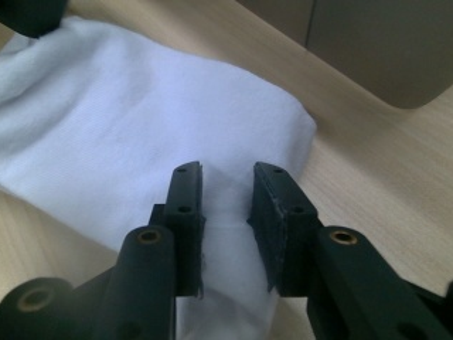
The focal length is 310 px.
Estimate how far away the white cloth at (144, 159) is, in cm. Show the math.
True span ≈ 8.0 cm
Opposite edges: (85, 236), (220, 63)
Span in pixels = √((220 - 85)² + (236 - 63)²) = 219 px
Depth = focal length · true span / span in pixels = 310 · 8.0 / 219 = 11.3 cm
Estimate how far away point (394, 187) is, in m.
0.117
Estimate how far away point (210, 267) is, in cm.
8.6
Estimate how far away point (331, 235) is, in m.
0.068
